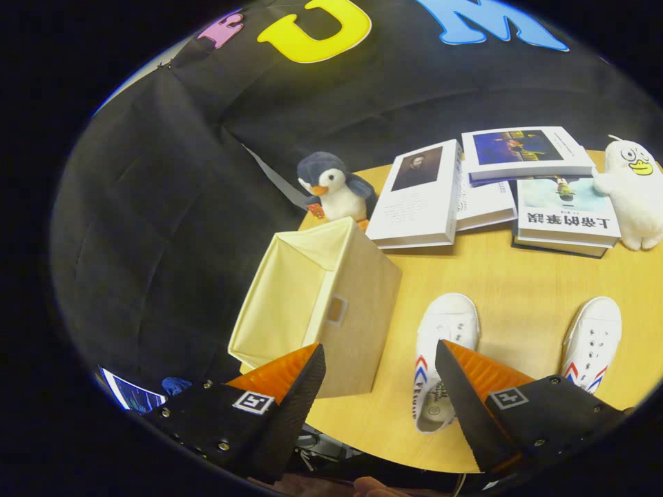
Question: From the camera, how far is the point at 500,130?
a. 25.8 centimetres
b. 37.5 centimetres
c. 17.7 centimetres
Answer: a.

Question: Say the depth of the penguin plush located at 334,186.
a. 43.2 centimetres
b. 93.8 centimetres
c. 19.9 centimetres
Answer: a.

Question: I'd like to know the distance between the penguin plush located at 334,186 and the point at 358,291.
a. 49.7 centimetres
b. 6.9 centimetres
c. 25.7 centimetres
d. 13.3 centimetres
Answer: c.

